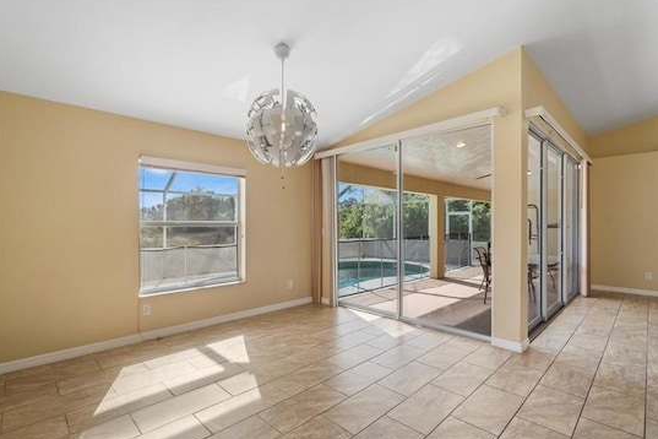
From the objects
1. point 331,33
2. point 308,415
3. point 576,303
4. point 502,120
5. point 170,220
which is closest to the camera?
point 308,415

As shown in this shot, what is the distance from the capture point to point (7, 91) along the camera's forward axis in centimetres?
281

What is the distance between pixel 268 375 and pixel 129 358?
1.44m

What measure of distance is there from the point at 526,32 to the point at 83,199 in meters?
4.40

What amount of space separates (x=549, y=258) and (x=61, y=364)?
18.2 feet

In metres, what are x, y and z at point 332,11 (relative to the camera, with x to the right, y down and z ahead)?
(0.03, -1.52, 2.45)

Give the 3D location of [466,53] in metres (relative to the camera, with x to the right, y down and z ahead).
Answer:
(1.31, -1.58, 3.17)

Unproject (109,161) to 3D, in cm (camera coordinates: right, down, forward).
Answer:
(-224, -58, 333)

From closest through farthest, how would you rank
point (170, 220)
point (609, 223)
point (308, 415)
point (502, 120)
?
point (308, 415), point (502, 120), point (170, 220), point (609, 223)

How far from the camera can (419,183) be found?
4631 mm

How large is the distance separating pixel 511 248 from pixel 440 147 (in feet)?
5.32

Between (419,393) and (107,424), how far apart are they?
2.10 meters

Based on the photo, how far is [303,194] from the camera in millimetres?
5135

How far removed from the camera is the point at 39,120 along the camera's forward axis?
297 centimetres

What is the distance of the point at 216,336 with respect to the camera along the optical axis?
3571 mm

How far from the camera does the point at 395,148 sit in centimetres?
429

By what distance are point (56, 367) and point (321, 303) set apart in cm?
326

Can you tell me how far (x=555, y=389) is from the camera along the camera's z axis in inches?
93.4

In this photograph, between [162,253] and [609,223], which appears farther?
[609,223]

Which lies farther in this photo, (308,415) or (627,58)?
(627,58)

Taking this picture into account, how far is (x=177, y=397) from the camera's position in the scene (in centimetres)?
230

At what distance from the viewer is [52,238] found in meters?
2.97

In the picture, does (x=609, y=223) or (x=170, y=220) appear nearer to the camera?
(x=170, y=220)
